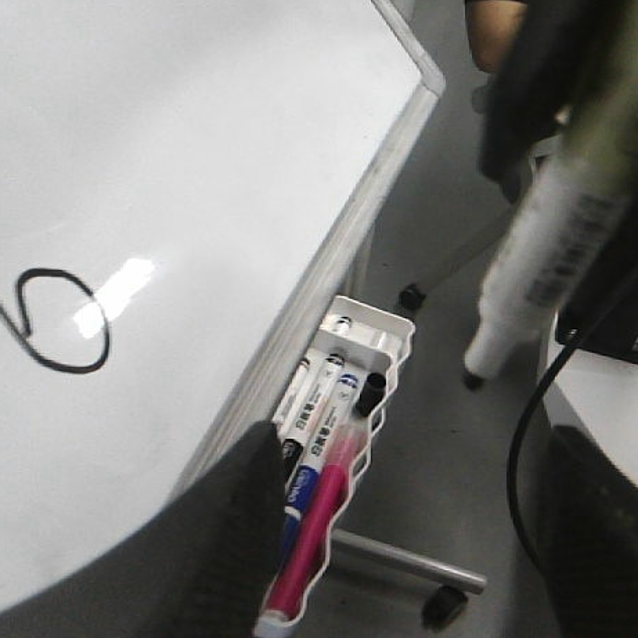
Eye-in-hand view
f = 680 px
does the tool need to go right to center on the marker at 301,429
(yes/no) no
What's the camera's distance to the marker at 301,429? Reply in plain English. Roughly 44.9 centimeters from the viewpoint.
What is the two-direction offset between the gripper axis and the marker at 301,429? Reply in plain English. Go 7.2 centimeters to the left and 17.9 centimeters down.
